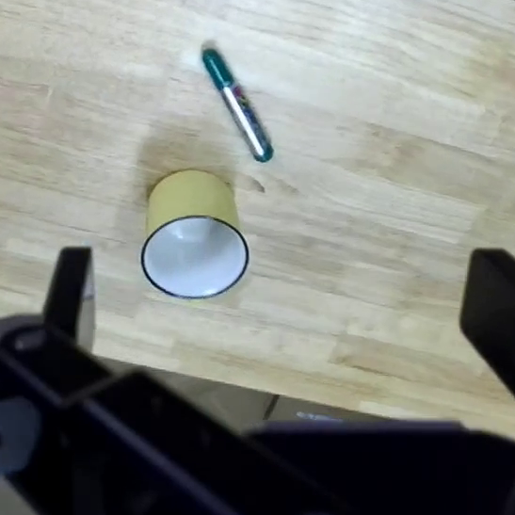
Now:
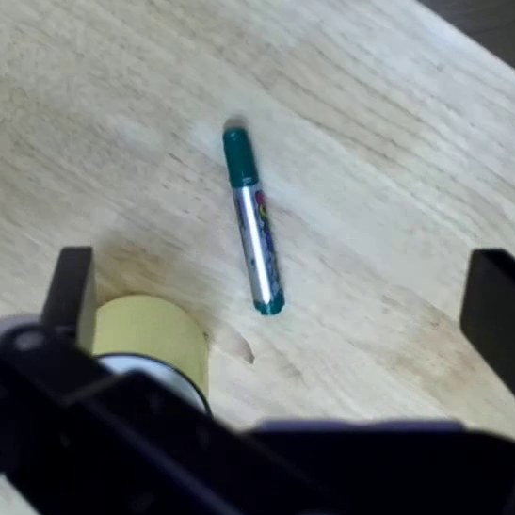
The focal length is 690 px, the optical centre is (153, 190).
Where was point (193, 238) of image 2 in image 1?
[202, 126]
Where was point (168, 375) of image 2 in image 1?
[206, 225]
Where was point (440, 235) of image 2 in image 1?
[363, 77]
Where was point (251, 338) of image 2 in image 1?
[258, 177]
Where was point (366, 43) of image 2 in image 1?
out of view
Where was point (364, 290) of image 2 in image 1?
[324, 125]
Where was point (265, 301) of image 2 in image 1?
[260, 155]
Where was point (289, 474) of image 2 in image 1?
on the gripper
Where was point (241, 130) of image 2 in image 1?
[212, 50]
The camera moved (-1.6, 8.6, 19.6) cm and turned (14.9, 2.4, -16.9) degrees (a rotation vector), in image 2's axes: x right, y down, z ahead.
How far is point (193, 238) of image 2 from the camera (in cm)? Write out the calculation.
Same point in image 1: (202, 126)
Lens distortion: small
With the camera's turn undone = (202, 126) rotated by (-14.9, -2.4, 16.9) degrees = (164, 317)
Disparity in y = 317 - 238 = 79 px
Pixels from centre = 317 - 190 = 127 px
Depth = (focal length * move down - pixels from centre * move ahead) / disparity = (690 * 8.6 - 127 * 19.6) / 79 = (5934 - 2489.2) / 79 = 3444.8 / 79 = 43.6 cm
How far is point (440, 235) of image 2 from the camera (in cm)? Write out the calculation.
Same point in image 1: (363, 77)
Lens distortion: small
With the camera's turn undone = (363, 77) rotated by (-14.9, -2.4, 16.9) degrees = (330, 317)
Disparity in x = 330 - 440 = -110 px
Pixels from centre = 330 - 153 = 177 px
Depth = (focal length * move right - pixels from centre * move ahead) / disparity = (690 * (-1.6) - 177 * 19.6) / (-110) = (-1104 - 3469.2) / (-110) = -4573.2 / (-110) = 41.6 cm
